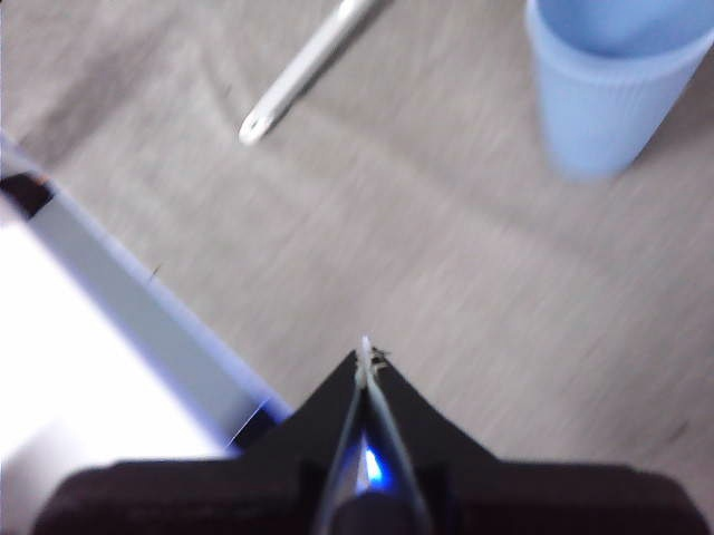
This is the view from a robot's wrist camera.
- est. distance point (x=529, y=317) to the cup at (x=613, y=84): 13.1 centimeters
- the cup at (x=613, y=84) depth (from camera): 21.8 centimeters
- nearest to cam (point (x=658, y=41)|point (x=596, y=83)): point (x=596, y=83)
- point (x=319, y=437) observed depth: 8.6 centimeters
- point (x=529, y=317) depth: 29.1 centimeters
